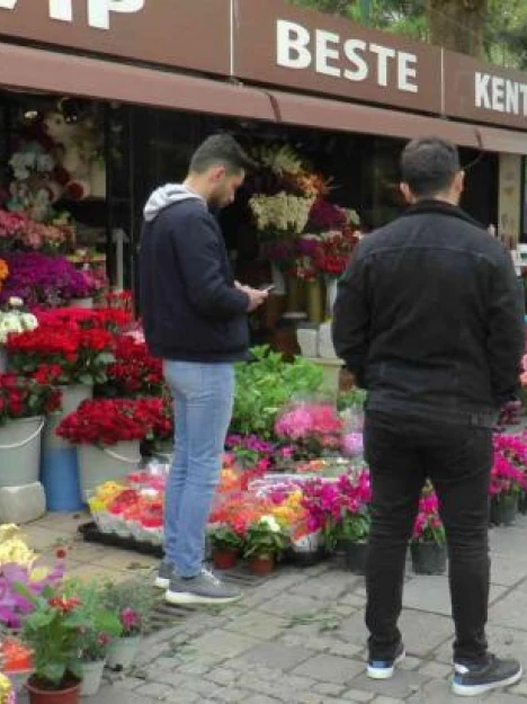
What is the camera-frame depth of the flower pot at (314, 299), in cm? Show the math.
Edge pixels: (316, 279), (315, 324)
Actual span across the view ≈ 36.1 cm
Span in the image = √((316 − 315)² + (324 − 279)²) = 45 px
Focal length ≈ 1110 px
Depth = focal length × actual span ÷ span in the image = 1110 × 36.1 ÷ 45 = 890.5 cm
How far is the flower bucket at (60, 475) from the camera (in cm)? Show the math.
Edge pixels: (55, 448), (66, 512)
Actual span across the view ≈ 35.1 cm
Span in the image = √((66 − 55)² + (512 − 448)²) = 65 px
Depth = focal length × actual span ÷ span in the image = 1110 × 35.1 ÷ 65 = 599.4 cm
